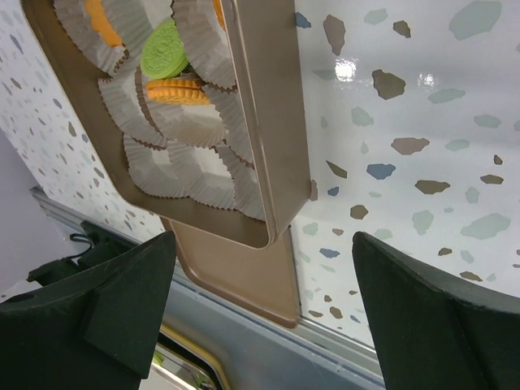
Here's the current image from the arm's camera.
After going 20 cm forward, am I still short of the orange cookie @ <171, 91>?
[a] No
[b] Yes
[a] No

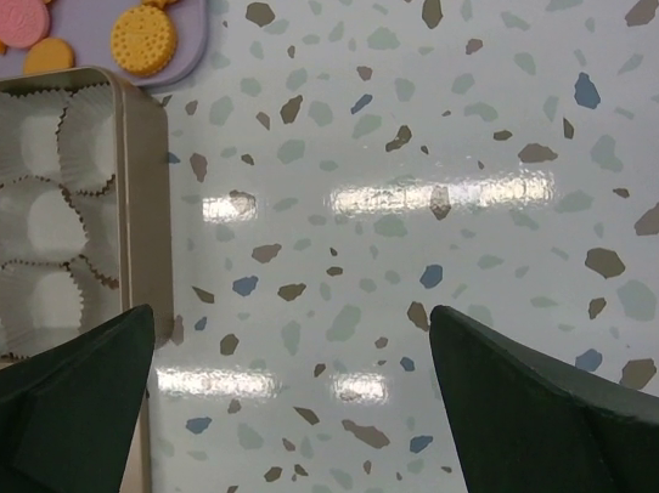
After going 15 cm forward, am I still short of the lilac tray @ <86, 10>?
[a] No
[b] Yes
[b] Yes

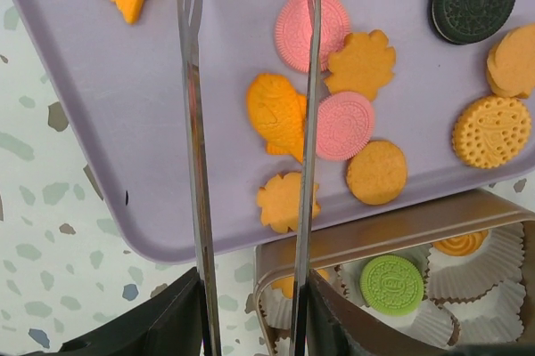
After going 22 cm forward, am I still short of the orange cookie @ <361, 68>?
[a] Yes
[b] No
[b] No

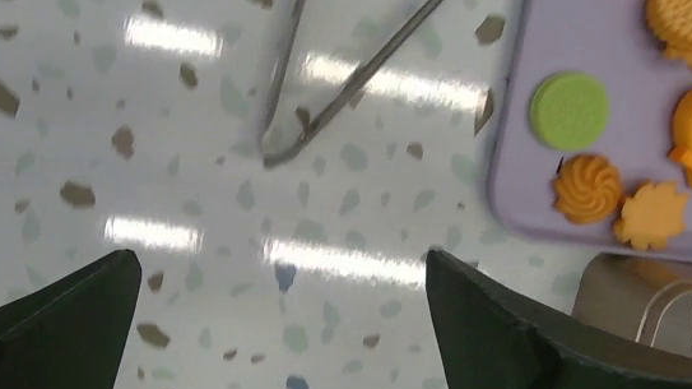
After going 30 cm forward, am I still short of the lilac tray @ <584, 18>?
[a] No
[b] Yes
[a] No

